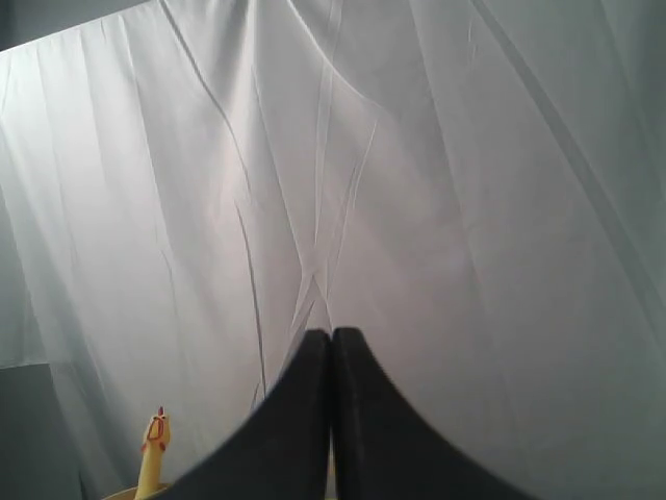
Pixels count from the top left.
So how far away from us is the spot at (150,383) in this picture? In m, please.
Close to 0.949 meters.
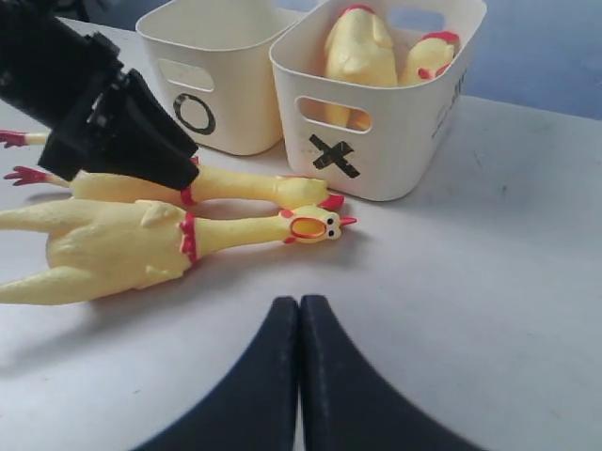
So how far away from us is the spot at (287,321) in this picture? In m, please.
Close to 0.099 meters.
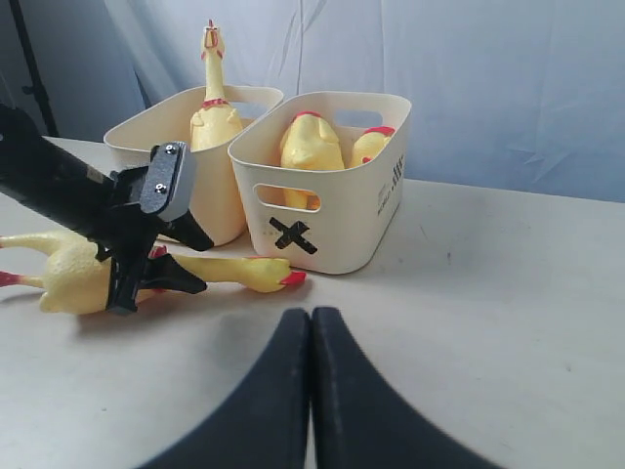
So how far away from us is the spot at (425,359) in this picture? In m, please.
Close to 0.454 meters.
